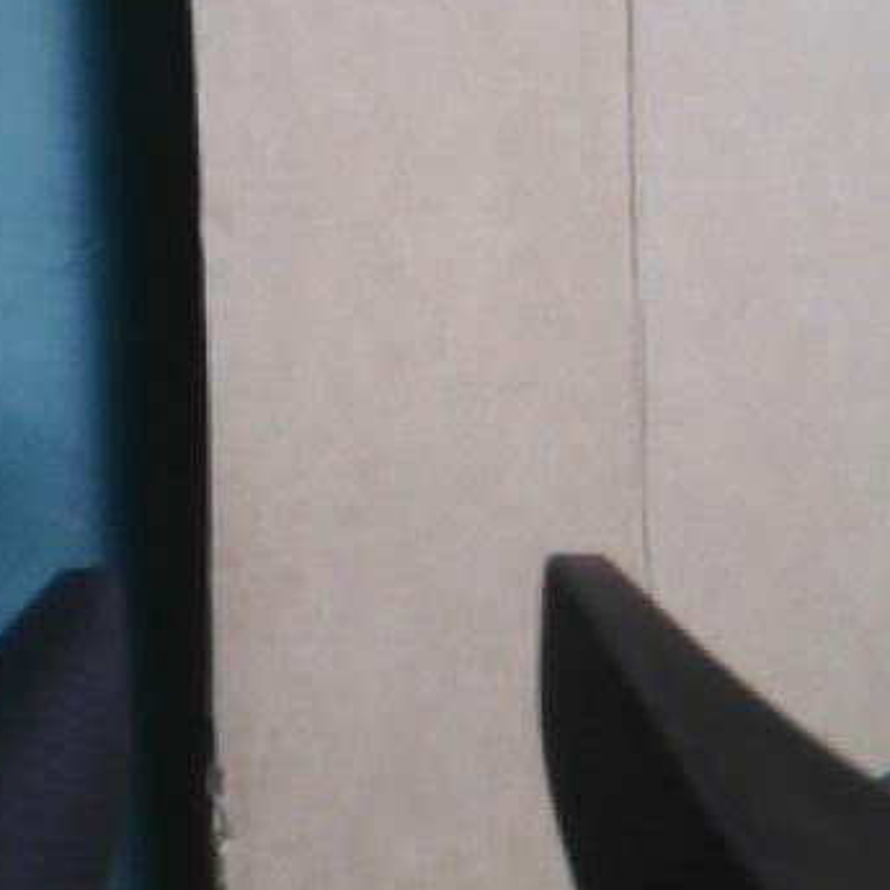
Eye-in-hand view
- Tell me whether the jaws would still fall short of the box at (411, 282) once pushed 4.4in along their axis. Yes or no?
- no
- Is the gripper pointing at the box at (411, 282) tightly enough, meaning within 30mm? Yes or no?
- yes
